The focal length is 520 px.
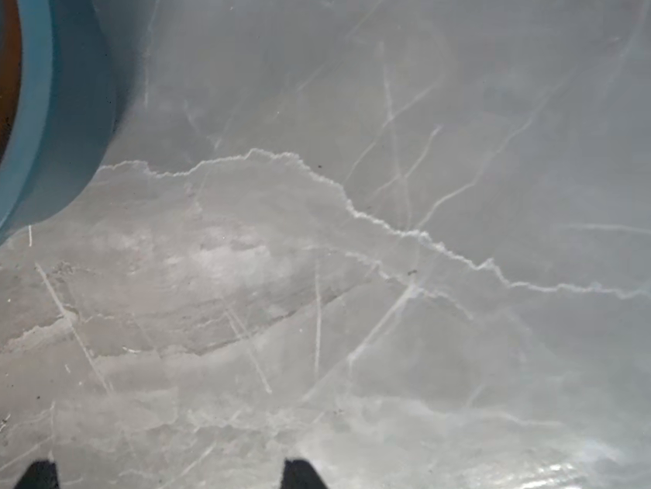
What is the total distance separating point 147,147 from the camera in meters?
0.168

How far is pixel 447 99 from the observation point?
16.4 centimetres

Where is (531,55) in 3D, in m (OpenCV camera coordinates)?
(0.053, -0.049, 0.162)

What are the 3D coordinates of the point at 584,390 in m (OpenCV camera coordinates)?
(0.065, 0.035, 0.171)

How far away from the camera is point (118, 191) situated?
0.558ft

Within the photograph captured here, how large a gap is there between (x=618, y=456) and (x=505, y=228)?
0.062 metres

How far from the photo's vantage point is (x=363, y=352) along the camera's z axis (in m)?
0.173

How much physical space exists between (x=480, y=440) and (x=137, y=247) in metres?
0.116

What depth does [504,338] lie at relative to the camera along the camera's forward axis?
170mm

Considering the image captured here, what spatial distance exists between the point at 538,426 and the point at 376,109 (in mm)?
93

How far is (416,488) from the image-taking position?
176 millimetres

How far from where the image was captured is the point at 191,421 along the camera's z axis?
0.178m

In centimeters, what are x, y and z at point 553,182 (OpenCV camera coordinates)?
(5.8, -1.7, 16.5)

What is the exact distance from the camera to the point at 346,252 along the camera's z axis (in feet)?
0.556

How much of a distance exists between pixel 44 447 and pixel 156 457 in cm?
4.6

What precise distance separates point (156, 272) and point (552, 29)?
13.3 centimetres

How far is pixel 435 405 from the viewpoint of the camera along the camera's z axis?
0.569ft

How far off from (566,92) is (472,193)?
0.111ft
